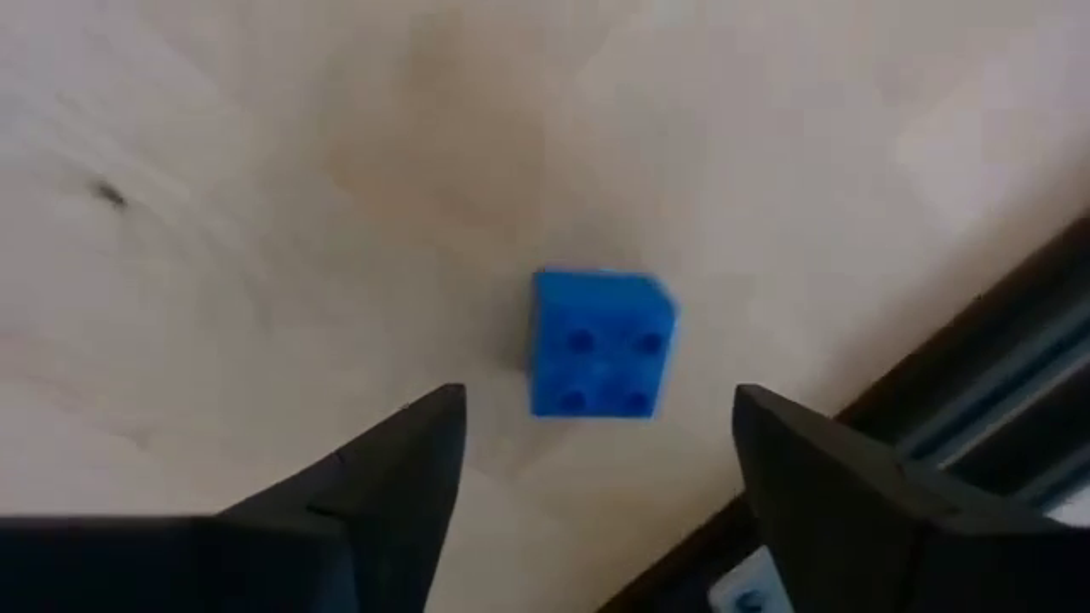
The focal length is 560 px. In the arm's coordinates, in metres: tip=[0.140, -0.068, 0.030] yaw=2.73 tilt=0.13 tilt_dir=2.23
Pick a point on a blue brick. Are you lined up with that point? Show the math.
Blue brick: at (596, 343)
Where the gripper would land: (584, 356)
Error right in the picture ≈ 0.003 m
Error up in the picture ≈ 0.003 m
Picture right, in the arm's axes = (cos(yaw), sin(yaw)) = (cos(2.73), sin(2.73)) = (-0.916, 0.400)
Picture up, in the arm's axes = (-sin(yaw), cos(yaw)) = (-0.400, -0.916)
Move = error right × picture right + error up × picture up = 0.003 × (-0.916, 0.400) + 0.003 × (-0.400, -0.916) = (-0.004, -0.002) m
New position = tip + move = (0.140, -0.068) + (-0.004, -0.002) = (0.136, -0.070) m
Length of the move = √((-0.004)² + (-0.002)²) = 0.004 m
Lined up (within 0.02 m)? 0.004 < 0.02, so yes
